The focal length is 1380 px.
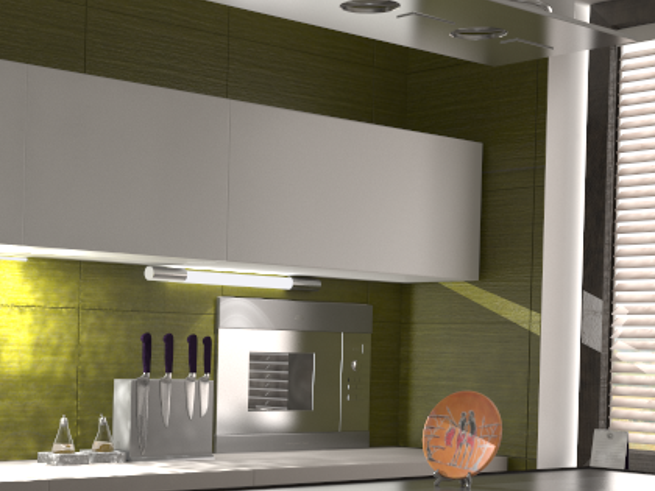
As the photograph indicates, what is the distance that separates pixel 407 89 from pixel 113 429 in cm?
167

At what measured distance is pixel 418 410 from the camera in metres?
4.60

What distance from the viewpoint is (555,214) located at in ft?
14.3

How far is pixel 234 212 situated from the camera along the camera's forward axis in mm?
3727

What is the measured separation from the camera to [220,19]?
416 centimetres

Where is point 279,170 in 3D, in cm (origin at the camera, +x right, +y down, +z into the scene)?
(-13, -20, 385)

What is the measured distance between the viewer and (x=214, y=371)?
4.09m

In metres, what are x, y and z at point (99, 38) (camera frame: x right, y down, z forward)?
(-0.63, -0.57, 3.84)

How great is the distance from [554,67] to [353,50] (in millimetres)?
636

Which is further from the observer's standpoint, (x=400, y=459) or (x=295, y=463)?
(x=400, y=459)

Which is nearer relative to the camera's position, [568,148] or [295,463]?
[295,463]

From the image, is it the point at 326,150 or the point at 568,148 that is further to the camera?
the point at 568,148

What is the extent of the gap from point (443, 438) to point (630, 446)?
33.8 feet

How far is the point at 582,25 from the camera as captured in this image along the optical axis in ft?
8.49

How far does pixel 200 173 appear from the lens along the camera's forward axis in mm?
3646

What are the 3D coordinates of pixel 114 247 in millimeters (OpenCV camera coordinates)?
(-530, 2, 3436)

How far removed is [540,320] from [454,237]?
0.36m

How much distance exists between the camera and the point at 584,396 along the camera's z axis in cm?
435

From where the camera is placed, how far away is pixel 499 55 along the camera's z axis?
2.83 meters

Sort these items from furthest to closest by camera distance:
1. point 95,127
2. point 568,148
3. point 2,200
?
point 568,148
point 95,127
point 2,200

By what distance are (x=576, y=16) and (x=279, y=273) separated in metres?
1.21

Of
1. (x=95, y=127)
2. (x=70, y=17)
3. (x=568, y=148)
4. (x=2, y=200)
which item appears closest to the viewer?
(x=2, y=200)

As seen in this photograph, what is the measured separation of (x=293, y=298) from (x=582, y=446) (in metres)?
1.00
